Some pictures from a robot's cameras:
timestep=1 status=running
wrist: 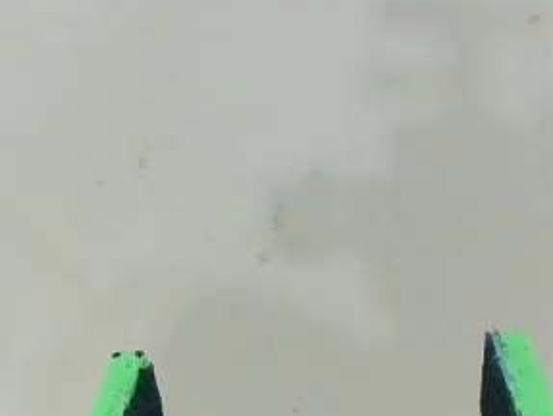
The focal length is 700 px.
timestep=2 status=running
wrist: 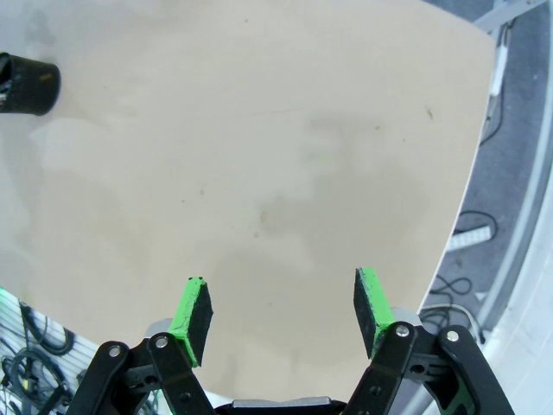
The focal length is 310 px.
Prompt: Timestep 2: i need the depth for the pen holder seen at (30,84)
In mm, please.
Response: 283 millimetres

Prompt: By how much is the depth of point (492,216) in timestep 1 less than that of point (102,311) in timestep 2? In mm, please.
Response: 59 millimetres

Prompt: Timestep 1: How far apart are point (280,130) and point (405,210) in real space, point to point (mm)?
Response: 75 millimetres

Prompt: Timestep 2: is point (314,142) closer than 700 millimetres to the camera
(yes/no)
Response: yes

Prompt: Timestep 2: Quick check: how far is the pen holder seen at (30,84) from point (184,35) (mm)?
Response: 211 millimetres

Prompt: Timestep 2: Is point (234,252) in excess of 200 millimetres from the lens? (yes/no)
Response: yes

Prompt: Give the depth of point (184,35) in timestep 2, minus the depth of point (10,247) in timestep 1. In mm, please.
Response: -57 millimetres

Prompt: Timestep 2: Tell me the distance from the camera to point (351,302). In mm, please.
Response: 362 millimetres

